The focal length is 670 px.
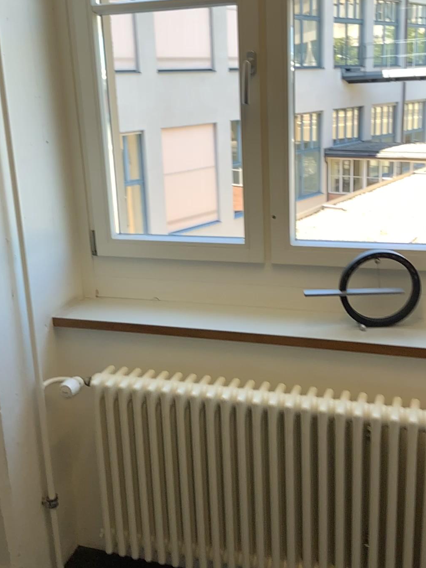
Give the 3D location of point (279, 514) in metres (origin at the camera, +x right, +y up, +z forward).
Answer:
(0.19, -0.67, 1.99)

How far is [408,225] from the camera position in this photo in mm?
1977

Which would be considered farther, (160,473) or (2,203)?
(160,473)

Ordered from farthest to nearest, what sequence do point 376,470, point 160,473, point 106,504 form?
point 106,504 → point 160,473 → point 376,470

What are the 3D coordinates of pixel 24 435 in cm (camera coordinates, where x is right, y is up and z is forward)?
(-59, -48, 213)

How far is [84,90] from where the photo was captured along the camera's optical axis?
211cm

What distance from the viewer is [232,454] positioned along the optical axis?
1.97 meters

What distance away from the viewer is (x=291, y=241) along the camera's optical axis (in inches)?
81.2

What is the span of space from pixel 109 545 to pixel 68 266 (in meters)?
0.96

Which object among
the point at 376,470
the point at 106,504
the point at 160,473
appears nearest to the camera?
the point at 376,470

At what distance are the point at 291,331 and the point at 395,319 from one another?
1.05ft

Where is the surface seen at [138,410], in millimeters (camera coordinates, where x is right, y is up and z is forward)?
(-225, -379, 2029)

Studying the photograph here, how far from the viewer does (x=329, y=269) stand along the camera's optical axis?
2.09m

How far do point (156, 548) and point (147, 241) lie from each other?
0.99 meters

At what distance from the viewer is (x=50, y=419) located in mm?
2258

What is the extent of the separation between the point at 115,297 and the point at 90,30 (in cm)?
88

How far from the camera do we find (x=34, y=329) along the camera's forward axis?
215 centimetres

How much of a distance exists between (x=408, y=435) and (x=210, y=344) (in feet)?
2.09

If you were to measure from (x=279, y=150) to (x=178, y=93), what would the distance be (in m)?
3.05

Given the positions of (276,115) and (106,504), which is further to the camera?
(106,504)

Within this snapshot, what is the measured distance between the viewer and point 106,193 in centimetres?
226

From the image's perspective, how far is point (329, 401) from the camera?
5.93 ft
